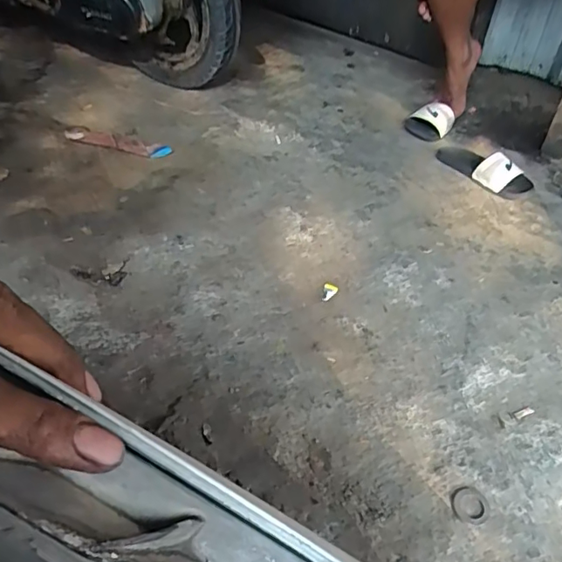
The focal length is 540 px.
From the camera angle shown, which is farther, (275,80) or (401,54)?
(401,54)

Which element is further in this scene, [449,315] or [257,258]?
[257,258]

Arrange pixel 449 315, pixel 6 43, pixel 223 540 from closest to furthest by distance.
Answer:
pixel 223 540 < pixel 449 315 < pixel 6 43

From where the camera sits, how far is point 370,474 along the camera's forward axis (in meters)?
0.68

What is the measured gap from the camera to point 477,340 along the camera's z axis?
86.0cm

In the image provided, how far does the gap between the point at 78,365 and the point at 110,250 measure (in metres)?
0.86

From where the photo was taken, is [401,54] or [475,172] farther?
[401,54]

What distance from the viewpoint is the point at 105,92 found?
1514 millimetres

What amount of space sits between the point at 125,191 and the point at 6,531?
0.86 meters

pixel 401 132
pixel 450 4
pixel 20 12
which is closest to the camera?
pixel 450 4

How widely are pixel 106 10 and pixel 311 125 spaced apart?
1.867 feet

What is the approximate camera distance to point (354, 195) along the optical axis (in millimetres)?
1176

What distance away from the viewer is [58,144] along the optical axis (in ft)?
4.28

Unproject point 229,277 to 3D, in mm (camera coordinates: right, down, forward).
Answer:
(-91, -5, 966)

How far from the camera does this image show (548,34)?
5.418 ft

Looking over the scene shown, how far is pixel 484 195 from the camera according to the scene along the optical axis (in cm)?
118.8

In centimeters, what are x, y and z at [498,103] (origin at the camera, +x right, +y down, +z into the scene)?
(63.7, -51.8, 159.5)

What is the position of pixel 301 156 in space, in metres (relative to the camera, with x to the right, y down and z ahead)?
(0.050, -0.300, 1.323)

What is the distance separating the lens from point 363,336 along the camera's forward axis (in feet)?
2.84

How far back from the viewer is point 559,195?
120.4 centimetres

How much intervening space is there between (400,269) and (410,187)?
288mm

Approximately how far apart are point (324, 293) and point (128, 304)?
1.097ft

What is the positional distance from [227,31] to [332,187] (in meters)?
0.46
